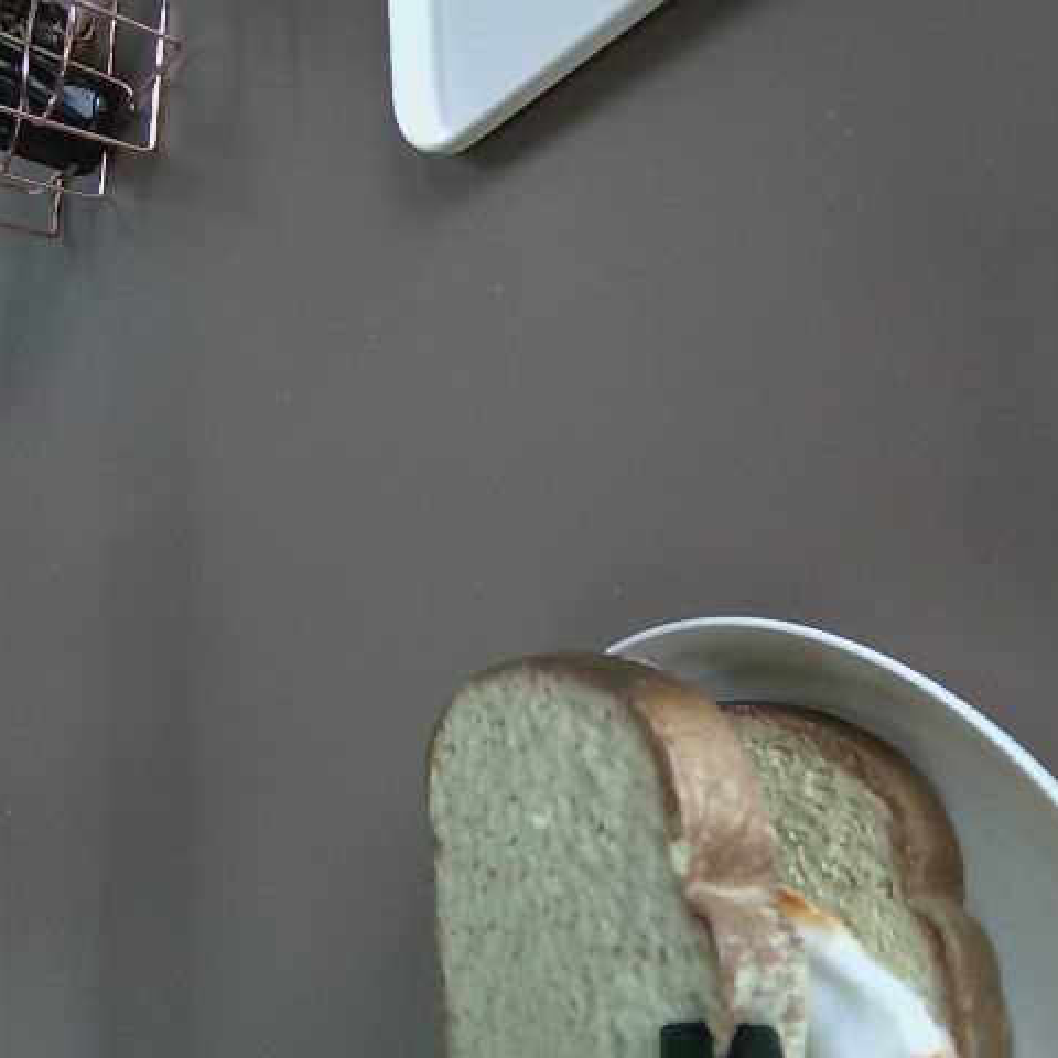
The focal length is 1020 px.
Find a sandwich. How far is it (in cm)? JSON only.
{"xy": [675, 876], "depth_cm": 13.0}
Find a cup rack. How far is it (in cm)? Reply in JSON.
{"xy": [38, 87], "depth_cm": 57.6}
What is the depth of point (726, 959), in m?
0.123
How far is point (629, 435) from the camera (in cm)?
28.8
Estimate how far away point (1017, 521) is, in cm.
20.7
